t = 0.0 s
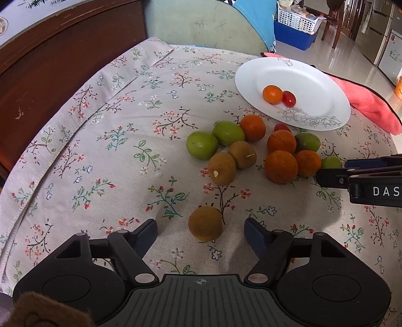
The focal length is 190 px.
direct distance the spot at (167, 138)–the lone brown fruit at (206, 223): 0.123 m
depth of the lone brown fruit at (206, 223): 0.146 m
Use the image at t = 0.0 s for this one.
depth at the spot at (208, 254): 0.151 m
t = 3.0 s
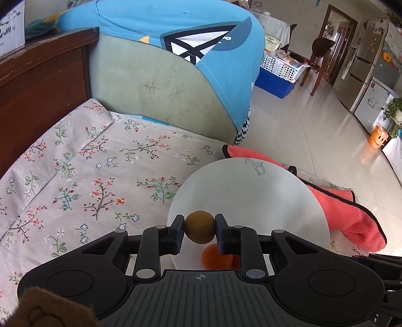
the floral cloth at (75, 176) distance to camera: 0.225 m
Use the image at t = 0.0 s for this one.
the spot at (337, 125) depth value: 0.226 m
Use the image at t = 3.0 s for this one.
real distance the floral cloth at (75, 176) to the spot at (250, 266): 0.257 m
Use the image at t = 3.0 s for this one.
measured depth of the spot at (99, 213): 0.196 m
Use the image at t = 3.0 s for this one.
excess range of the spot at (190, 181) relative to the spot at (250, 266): 0.169 m
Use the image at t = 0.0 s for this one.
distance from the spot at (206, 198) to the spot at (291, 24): 1.871 m
